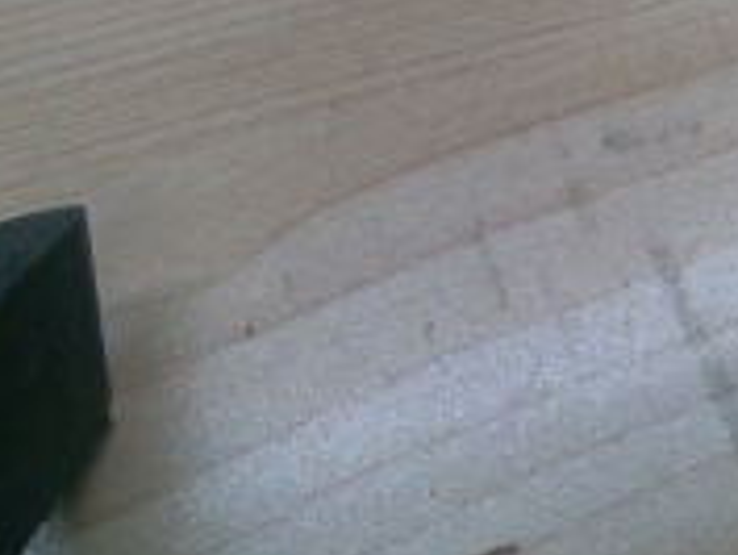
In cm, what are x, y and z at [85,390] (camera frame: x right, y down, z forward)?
(-2.6, 1.0, 8.7)

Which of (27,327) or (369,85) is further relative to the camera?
(369,85)

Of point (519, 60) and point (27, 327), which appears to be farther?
point (519, 60)

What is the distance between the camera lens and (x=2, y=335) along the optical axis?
72mm

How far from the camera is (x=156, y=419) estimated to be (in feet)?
0.330

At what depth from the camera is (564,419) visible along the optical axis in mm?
96

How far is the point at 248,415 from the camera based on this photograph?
0.328ft

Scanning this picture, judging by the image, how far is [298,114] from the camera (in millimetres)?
112

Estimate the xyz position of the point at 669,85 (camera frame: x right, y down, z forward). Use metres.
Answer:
(0.038, -0.024, 0.109)

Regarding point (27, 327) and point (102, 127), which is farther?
point (102, 127)

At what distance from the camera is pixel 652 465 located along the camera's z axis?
9.4 cm

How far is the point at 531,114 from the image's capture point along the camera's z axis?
11.0 centimetres

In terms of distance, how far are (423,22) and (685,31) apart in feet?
0.113

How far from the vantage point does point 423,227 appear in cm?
10.6

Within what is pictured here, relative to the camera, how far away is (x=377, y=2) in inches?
4.62

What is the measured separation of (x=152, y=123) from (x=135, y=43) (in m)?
0.013

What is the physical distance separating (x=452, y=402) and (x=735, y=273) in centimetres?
3.6

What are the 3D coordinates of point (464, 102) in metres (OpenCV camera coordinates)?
(0.012, -0.022, 0.111)

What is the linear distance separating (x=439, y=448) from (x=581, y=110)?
45mm

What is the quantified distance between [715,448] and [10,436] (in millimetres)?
67
